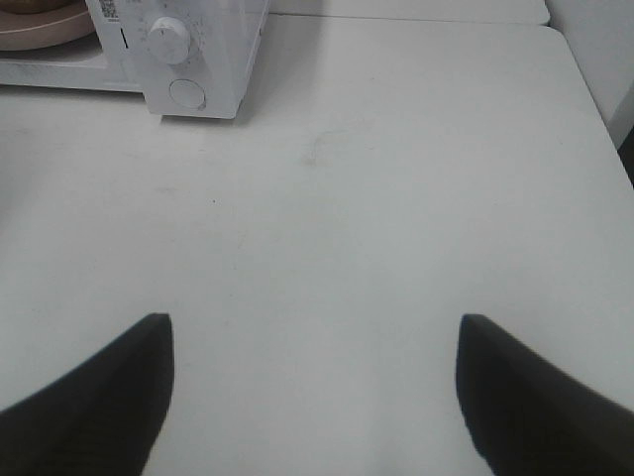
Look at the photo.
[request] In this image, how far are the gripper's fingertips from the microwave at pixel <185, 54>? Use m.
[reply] 0.386
